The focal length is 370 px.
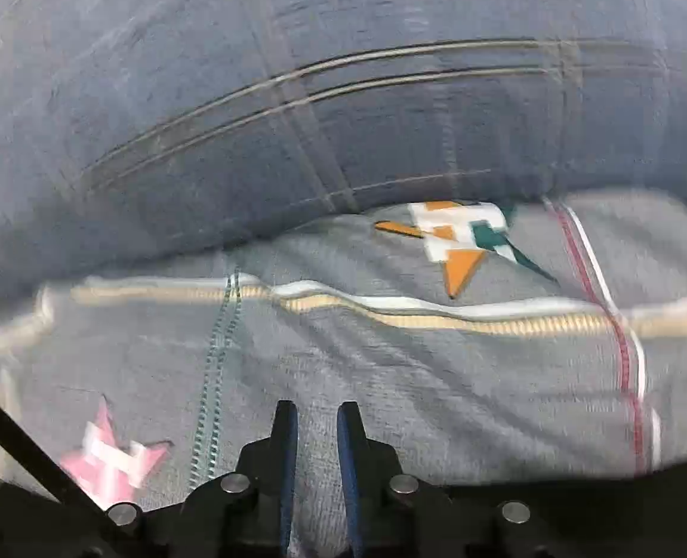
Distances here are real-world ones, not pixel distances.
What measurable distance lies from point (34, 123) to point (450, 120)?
241mm

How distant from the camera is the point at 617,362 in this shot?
0.14m

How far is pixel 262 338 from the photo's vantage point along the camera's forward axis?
18.7 cm

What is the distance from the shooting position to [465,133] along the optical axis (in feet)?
0.58

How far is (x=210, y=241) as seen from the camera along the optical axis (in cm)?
23.2

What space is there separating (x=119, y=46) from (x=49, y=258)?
0.18 meters

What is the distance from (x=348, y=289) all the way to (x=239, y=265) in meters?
0.08

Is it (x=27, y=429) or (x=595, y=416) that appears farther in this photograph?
(x=27, y=429)

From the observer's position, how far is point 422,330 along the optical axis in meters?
0.17

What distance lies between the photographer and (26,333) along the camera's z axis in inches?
9.12

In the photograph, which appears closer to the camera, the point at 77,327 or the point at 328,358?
the point at 328,358

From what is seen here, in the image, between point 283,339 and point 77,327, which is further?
point 77,327

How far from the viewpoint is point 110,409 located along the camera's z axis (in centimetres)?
17.8

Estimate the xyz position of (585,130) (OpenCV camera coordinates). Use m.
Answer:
(0.141, -0.089, 0.166)

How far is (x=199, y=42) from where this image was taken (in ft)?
0.46

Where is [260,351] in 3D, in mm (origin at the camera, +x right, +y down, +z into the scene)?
(-42, 37, 182)

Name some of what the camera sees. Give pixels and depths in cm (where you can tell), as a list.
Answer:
- pillow (260,85): 15.8 cm
- pants (677,503)
- pink star (110,461): 15.8 cm

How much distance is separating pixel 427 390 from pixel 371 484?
3.10 inches
